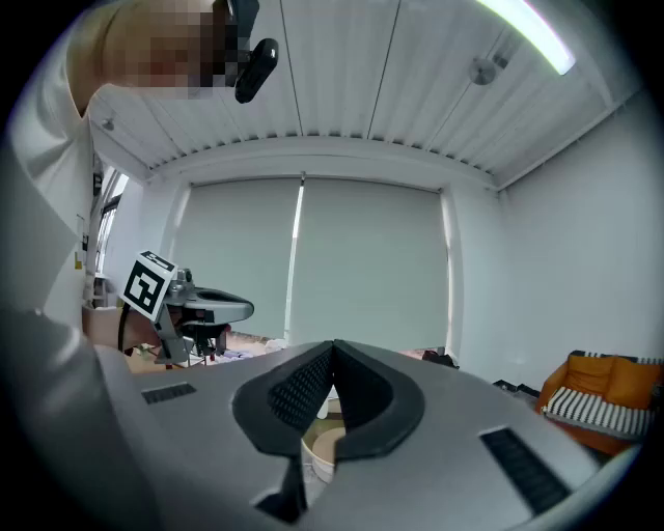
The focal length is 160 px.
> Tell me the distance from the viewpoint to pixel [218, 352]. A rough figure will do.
Approximately 1.5 metres.
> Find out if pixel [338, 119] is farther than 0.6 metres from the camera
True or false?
True.
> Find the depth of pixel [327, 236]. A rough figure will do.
Approximately 1.7 metres.
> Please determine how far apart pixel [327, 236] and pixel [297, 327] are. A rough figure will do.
Approximately 1.0 metres.
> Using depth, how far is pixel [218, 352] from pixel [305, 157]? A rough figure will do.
Approximately 2.5 metres.
